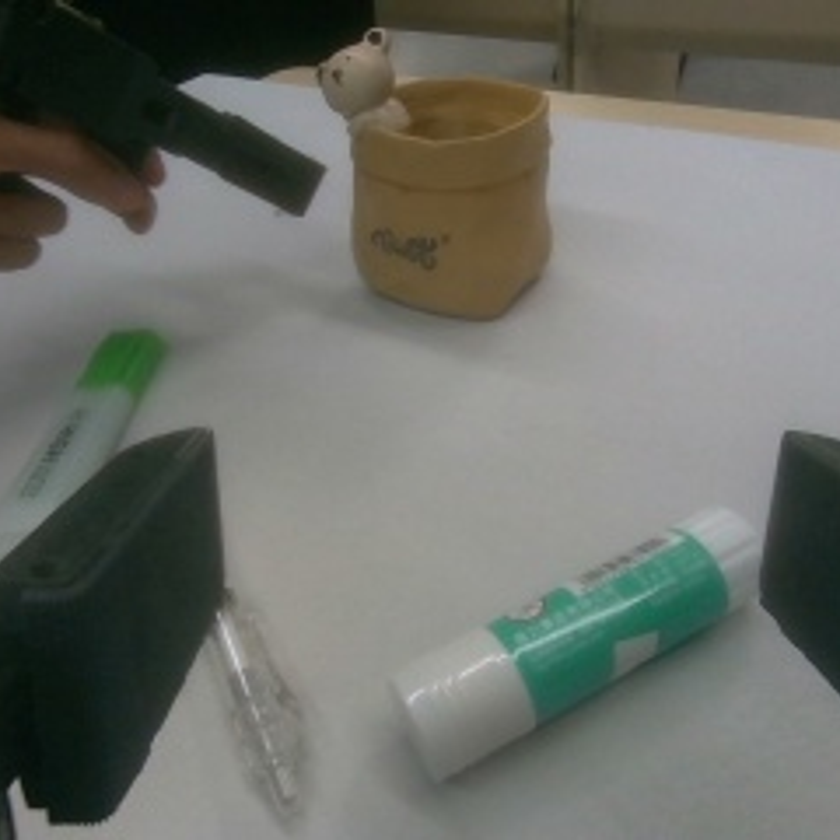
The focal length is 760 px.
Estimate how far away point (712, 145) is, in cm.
42.2
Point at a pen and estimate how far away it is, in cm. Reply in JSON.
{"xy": [260, 701], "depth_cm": 18.7}
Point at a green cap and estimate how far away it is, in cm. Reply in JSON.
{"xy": [131, 351], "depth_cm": 30.5}
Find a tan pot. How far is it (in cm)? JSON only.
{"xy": [453, 229], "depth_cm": 28.9}
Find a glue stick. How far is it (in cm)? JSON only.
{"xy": [481, 691], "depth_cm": 16.5}
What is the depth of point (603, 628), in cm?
17.3
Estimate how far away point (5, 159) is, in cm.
25.5
